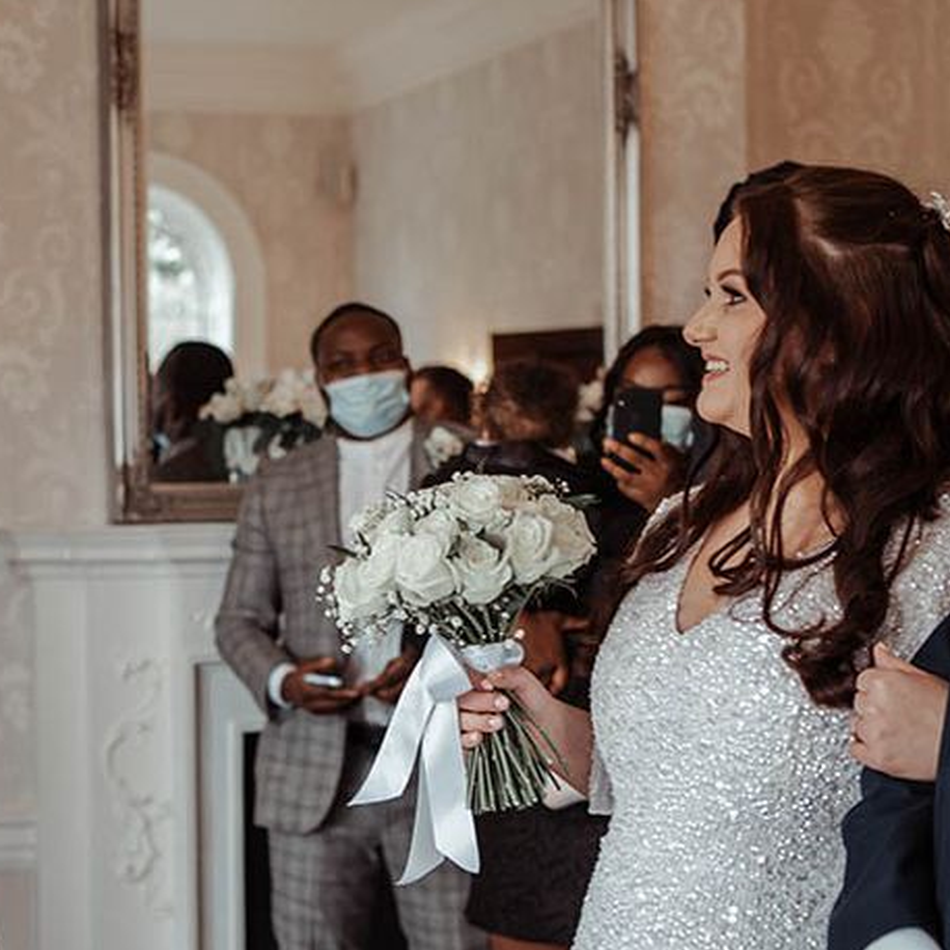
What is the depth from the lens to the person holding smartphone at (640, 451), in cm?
366.4
